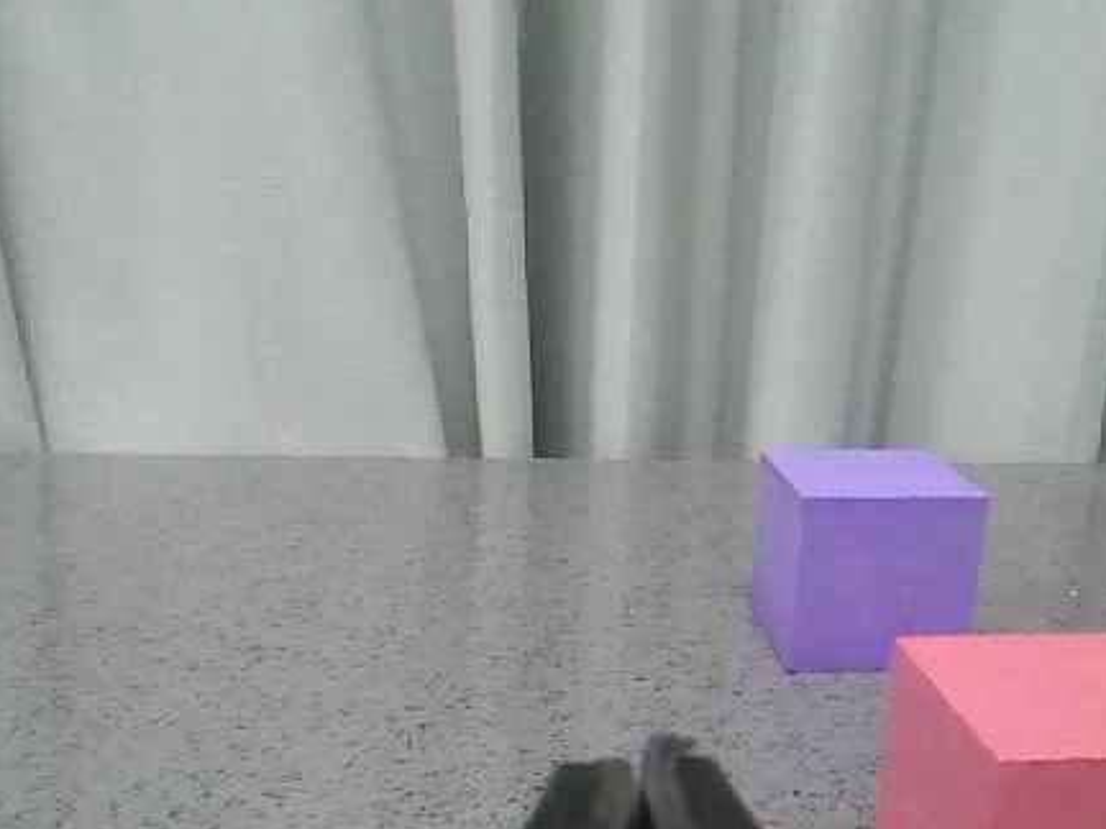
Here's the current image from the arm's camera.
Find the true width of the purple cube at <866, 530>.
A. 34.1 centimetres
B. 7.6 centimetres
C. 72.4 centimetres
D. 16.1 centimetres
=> B
